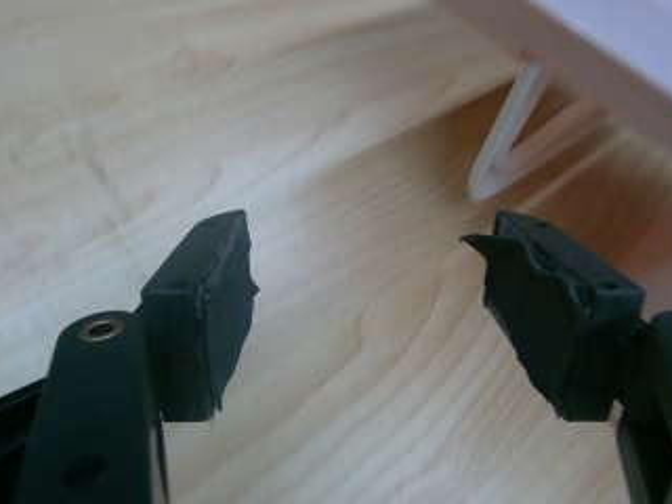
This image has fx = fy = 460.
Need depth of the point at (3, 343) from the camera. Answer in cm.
15.7
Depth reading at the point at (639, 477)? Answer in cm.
6.6
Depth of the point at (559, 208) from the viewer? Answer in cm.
27.2
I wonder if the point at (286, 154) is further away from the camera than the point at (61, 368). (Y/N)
Y.
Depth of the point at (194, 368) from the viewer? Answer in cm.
7.8
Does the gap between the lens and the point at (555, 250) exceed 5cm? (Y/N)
Y.
